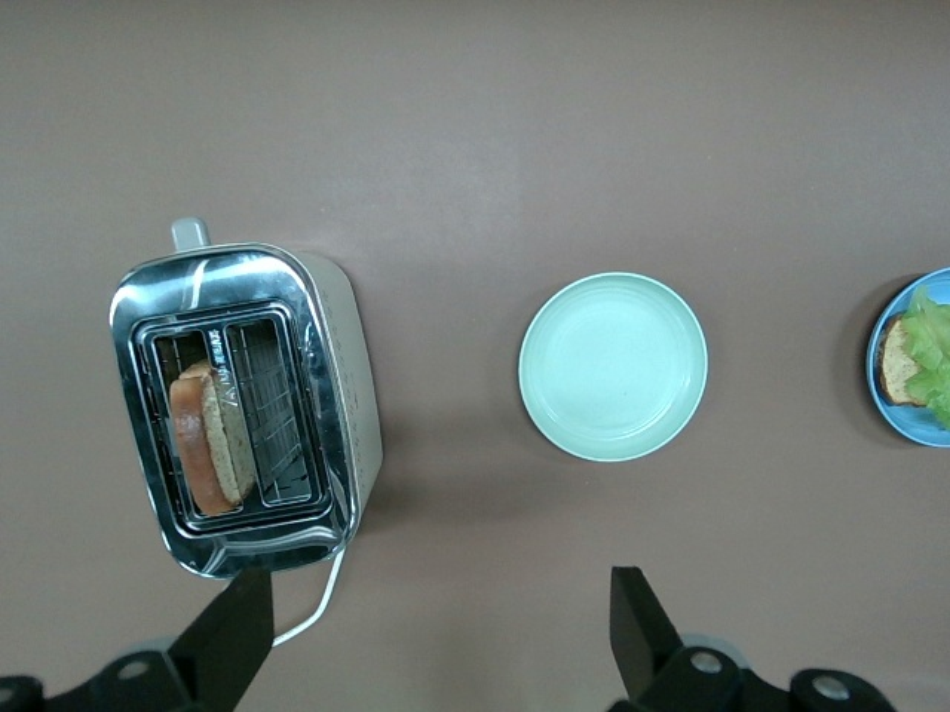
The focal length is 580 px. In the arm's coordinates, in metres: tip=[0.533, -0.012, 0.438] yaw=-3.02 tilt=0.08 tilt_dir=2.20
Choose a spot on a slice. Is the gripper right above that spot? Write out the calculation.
Slice: at (213, 441)
Spot straight below the gripper: (452, 353)
Offset right in the picture ≈ -0.160 m
Offset up in the picture ≈ -0.023 m
Picture right, in the arm's axes = (cos(yaw), sin(yaw)) = (cos(-3.02), sin(-3.02)) = (-0.993, -0.121)
Picture up, in the arm's axes = (-sin(yaw), cos(yaw)) = (0.121, -0.993)
Move = offset right * picture right + offset up * picture up = -0.160 * (-0.993, -0.121) + (-0.023) * (0.121, -0.993) = (0.156, 0.042) m
Target = tip + move = (0.533, -0.012) + (0.156, 0.042) = (0.689, 0.030) m
Distance to move = sqrt(0.156^2 + 0.042^2) = 0.162 m
Lined up (within 0.02 m)? 0.162 >= 0.02, so no
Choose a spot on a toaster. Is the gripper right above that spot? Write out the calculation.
Toaster: at (256, 310)
Spot straight below the gripper: (452, 353)
Offset right in the picture ≈ -0.136 m
Offset up in the picture ≈ 0.062 m
Picture right, in the arm's axes = (cos(yaw), sin(yaw)) = (cos(-3.02), sin(-3.02)) = (-0.993, -0.121)
Picture up, in the arm's axes = (-sin(yaw), cos(yaw)) = (0.121, -0.993)
Move = offset right * picture right + offset up * picture up = -0.136 * (-0.993, -0.121) + 0.062 * (0.121, -0.993) = (0.143, -0.045) m
Target = tip + move = (0.533, -0.012) + (0.143, -0.045) = (0.676, -0.057) m
Distance to move = sqrt(0.143^2 + (-0.045)^2) = 0.150 m
Lined up (within 0.02 m)? 0.150 >= 0.02, so no
